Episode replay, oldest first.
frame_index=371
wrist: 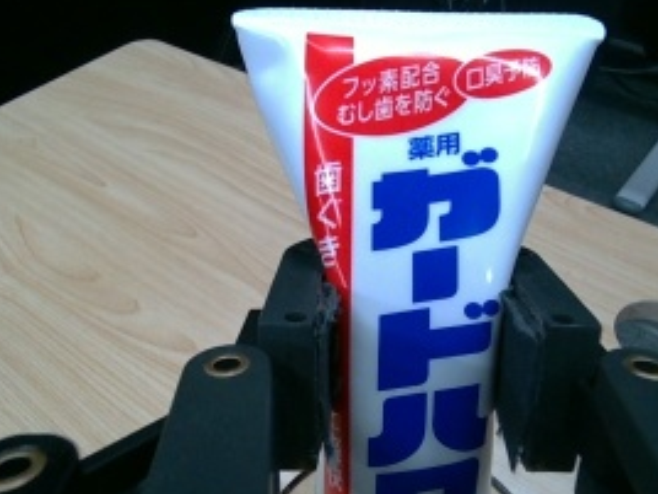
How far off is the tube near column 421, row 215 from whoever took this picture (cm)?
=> 8.0 centimeters
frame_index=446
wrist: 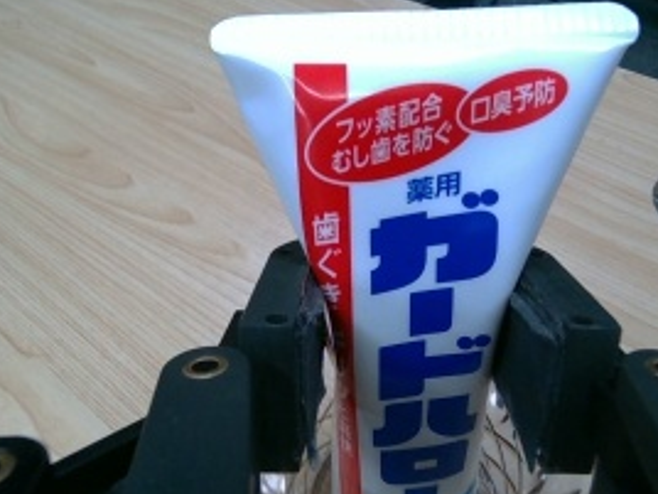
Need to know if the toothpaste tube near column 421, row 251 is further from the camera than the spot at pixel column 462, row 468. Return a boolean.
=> False
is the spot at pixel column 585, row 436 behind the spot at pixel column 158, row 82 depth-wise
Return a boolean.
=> False
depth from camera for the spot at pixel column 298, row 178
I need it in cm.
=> 7.4 centimeters
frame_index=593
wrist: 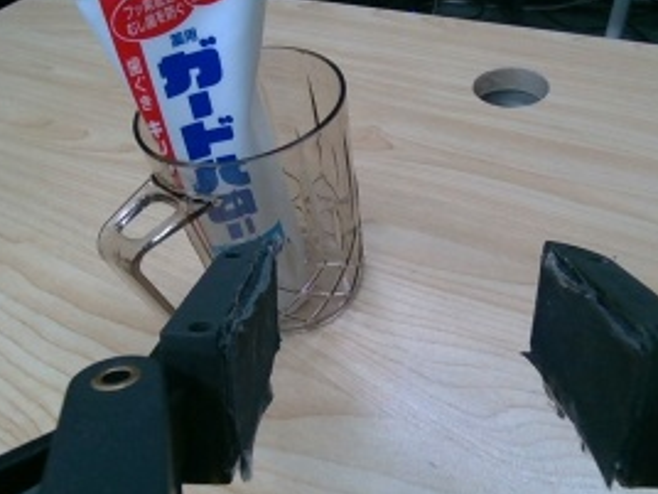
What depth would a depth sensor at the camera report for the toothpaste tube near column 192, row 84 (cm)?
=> 16.6 centimeters
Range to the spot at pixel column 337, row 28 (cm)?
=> 44.6 centimeters
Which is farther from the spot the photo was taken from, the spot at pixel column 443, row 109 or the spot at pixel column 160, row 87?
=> The spot at pixel column 443, row 109
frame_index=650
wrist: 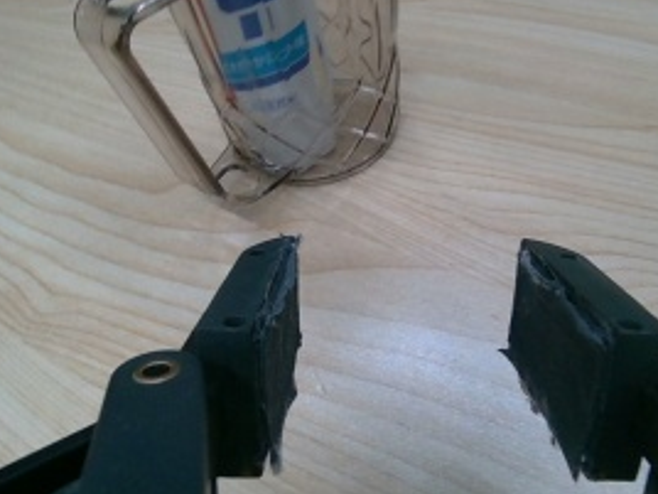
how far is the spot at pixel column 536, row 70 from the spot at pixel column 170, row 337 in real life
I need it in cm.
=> 18.5 centimeters
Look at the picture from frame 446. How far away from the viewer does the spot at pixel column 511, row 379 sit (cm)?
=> 8.5 centimeters
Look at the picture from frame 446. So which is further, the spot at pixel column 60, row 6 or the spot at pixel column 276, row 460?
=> The spot at pixel column 60, row 6
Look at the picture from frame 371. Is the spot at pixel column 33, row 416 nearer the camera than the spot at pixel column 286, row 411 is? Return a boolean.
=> False
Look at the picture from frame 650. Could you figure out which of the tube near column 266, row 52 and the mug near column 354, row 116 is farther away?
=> The mug
